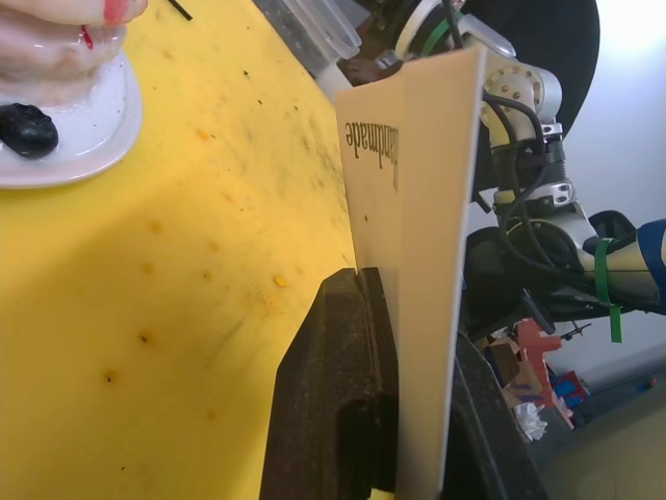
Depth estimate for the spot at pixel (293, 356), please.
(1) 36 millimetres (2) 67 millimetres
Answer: (2)
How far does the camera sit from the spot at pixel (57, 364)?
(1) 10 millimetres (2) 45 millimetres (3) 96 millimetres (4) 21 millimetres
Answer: (3)
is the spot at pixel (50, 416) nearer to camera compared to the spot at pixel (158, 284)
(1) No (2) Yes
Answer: (2)
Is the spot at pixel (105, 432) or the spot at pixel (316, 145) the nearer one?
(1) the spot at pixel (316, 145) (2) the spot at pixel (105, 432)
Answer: (2)
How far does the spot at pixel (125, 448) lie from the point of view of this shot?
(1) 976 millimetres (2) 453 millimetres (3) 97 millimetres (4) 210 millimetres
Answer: (3)
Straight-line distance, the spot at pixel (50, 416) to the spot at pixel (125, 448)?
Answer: 19 millimetres
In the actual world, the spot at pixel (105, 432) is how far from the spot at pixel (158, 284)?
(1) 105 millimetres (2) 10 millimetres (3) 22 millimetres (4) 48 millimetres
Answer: (4)
